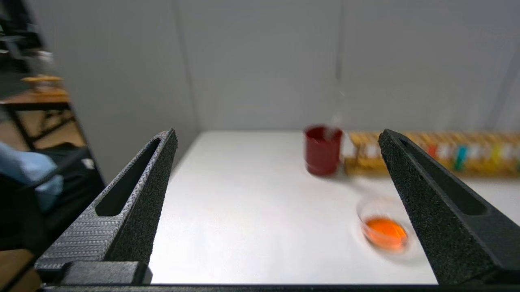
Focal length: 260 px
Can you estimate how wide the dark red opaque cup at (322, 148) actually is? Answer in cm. 7.0 cm
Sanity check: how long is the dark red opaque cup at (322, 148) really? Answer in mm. 110 mm
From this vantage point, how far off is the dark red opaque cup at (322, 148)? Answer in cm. 52.7 cm
